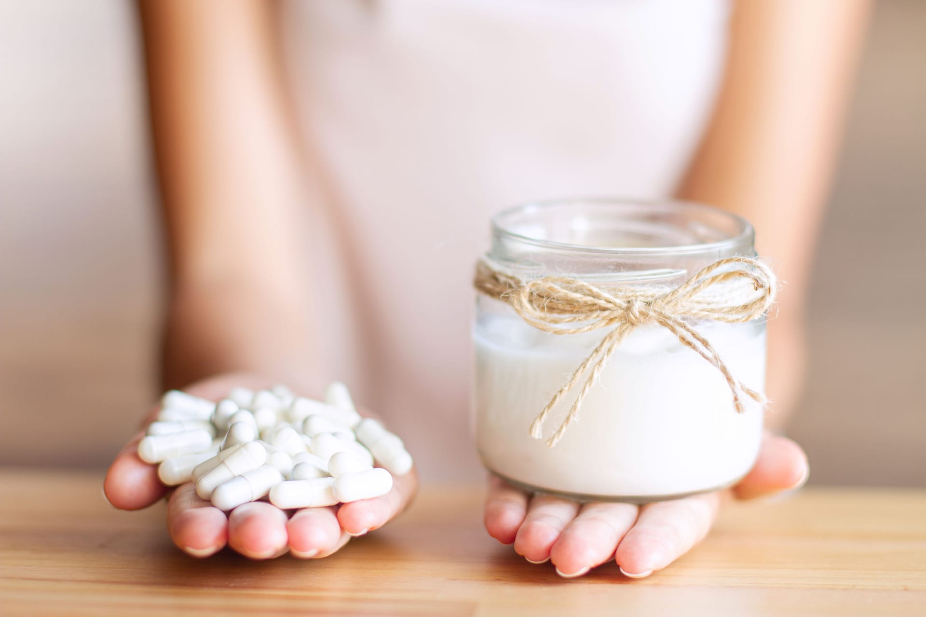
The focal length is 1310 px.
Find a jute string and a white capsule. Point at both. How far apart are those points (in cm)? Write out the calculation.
Jute string: at (629, 313), depth ≈ 35.6 cm
White capsule: at (173, 445), depth ≈ 37.7 cm
Difference across the image ≈ 13.4 cm
Depth difference = 37.7 - 35.6 = 2.1 cm
Distance = √(difference across the image² + depth difference²) = √(13.4² + 2.1²) = 13.6 cm
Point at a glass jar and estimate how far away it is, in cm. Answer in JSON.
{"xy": [645, 374], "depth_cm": 36.4}
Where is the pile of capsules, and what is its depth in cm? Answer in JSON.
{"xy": [273, 448], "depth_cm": 37.3}
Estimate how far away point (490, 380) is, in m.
0.391
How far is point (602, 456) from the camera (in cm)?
37.0
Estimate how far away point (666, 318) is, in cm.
35.7
